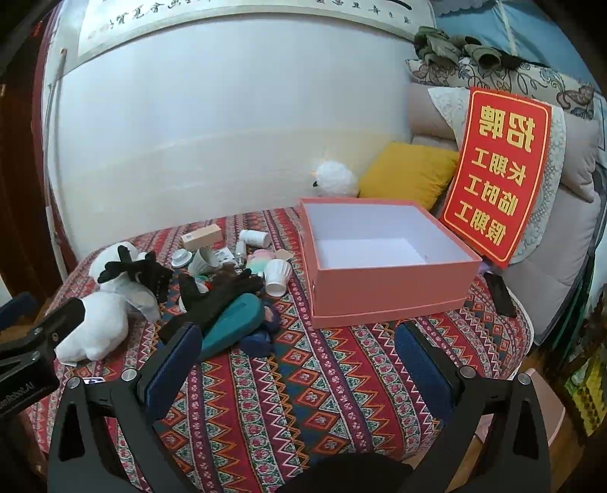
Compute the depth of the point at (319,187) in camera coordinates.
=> 951 mm
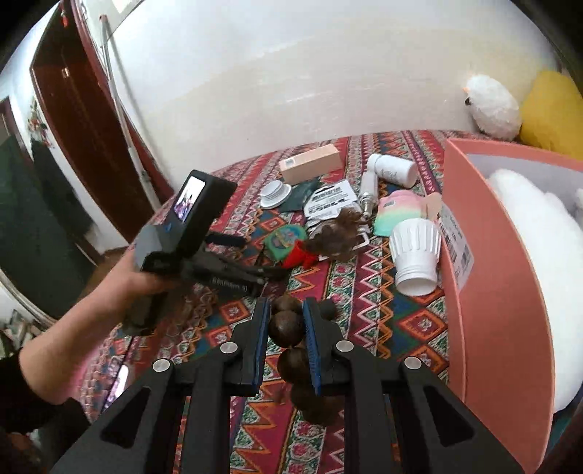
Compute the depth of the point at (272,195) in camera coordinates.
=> 421 mm
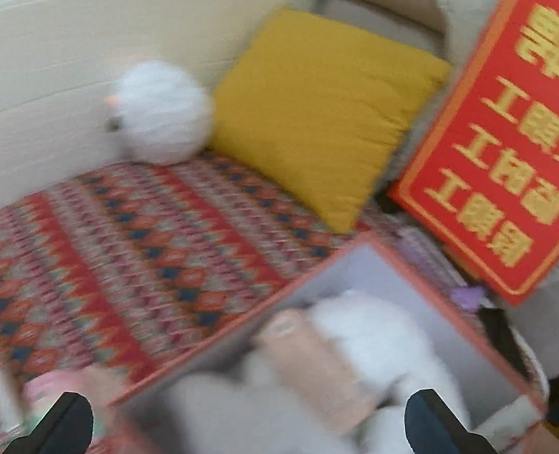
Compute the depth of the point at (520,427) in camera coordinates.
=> 311 mm
